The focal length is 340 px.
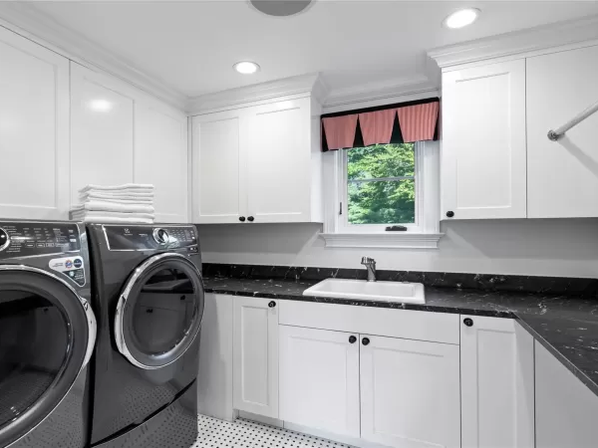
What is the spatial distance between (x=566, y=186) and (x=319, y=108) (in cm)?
153

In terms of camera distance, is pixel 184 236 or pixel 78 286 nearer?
pixel 78 286

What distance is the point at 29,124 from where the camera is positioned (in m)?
1.47

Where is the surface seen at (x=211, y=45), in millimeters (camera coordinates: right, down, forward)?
(-481, -974, 1813)

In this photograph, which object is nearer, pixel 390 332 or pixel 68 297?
pixel 68 297

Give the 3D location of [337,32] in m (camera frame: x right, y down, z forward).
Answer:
(0.19, -0.98, 1.76)

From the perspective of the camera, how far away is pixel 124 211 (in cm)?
174

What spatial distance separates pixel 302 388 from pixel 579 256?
178cm

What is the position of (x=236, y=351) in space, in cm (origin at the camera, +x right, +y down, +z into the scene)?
(-39, 79, 206)

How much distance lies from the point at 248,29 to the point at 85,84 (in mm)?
936

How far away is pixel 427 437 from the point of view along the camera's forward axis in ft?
5.71

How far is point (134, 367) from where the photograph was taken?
1440 mm

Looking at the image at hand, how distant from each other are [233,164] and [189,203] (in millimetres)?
477

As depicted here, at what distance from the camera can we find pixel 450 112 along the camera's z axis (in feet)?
6.55

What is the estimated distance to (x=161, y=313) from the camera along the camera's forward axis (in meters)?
1.60

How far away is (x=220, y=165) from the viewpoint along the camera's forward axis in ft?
8.22

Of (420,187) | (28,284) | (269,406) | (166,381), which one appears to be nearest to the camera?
(28,284)

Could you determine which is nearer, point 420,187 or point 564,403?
point 564,403

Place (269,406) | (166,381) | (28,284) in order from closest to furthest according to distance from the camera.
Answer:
(28,284) → (166,381) → (269,406)

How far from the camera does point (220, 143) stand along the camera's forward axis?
8.21 ft

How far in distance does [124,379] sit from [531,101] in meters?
2.40

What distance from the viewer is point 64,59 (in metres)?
1.65

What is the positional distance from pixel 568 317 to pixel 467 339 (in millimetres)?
405
